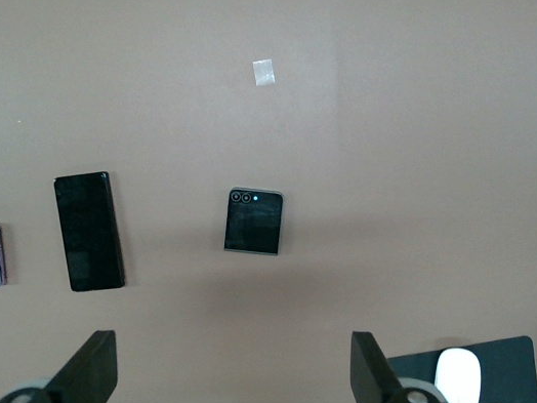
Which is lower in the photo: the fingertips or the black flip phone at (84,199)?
The fingertips
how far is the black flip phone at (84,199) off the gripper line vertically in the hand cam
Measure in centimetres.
up by 1.9
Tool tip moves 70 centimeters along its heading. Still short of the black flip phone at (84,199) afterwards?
No
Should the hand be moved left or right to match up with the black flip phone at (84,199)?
left
